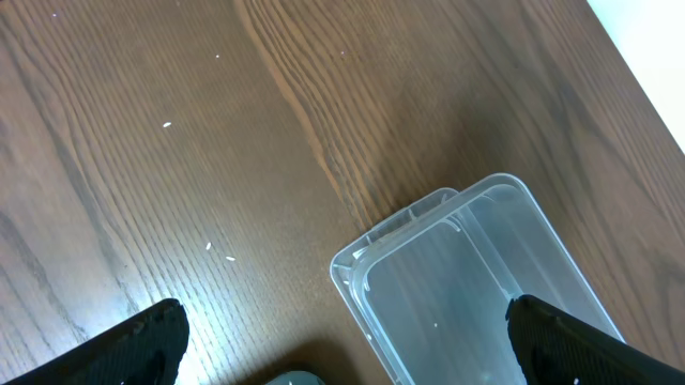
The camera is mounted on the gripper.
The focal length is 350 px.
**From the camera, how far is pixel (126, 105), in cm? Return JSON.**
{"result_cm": 30.7}

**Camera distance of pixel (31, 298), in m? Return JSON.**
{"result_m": 0.275}

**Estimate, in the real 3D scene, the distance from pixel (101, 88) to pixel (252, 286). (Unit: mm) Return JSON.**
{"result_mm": 221}

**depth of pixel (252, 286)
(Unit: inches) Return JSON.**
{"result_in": 11.8}

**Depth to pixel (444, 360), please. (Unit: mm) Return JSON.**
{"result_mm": 308}

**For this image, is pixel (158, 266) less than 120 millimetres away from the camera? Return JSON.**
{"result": false}

